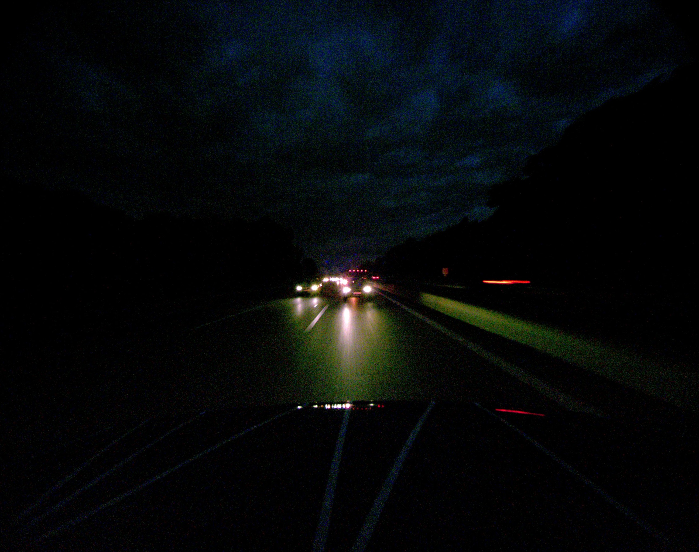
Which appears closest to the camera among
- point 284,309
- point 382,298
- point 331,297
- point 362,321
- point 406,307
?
point 362,321

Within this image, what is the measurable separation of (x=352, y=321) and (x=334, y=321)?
67cm

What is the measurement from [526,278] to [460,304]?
10.3 metres

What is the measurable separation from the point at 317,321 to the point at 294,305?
5599mm

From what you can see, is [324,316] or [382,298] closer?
[324,316]

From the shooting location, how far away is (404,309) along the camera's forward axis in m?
11.5

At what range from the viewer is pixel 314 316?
34.0 feet

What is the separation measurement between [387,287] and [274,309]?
45.4 feet

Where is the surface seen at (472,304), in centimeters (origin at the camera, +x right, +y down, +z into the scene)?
(360, 77, 727)

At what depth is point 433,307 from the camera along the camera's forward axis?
1055 cm

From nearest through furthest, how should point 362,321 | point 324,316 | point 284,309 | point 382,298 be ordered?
point 362,321 → point 324,316 → point 284,309 → point 382,298

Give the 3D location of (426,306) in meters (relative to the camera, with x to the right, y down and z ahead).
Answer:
(3.52, 1.28, 11.48)

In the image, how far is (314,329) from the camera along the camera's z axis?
309 inches

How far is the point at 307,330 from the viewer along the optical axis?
25.3ft

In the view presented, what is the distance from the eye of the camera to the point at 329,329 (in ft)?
25.4

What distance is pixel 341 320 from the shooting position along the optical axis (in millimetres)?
9284

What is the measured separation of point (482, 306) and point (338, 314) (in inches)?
229

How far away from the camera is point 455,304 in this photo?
8.50 metres

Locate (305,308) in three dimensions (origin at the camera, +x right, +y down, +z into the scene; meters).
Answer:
(-2.49, 1.62, 13.31)

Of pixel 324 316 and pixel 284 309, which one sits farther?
pixel 284 309

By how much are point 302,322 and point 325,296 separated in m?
12.1

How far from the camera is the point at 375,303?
14.3 m
